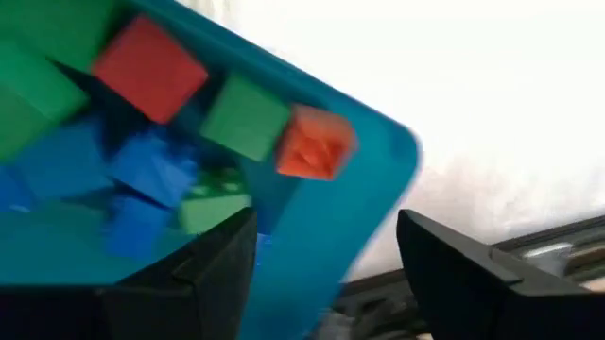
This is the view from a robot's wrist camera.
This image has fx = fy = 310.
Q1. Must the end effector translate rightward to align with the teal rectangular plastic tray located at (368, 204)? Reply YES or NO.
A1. YES.

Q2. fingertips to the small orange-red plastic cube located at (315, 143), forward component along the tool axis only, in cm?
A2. Approx. 5.1 centimeters.

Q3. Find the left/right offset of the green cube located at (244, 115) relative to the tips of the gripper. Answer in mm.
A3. Left 36 millimeters.

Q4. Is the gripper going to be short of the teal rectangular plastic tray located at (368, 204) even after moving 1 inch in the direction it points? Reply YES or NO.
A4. YES.

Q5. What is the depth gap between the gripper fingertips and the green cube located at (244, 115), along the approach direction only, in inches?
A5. Approx. 1.5 inches.

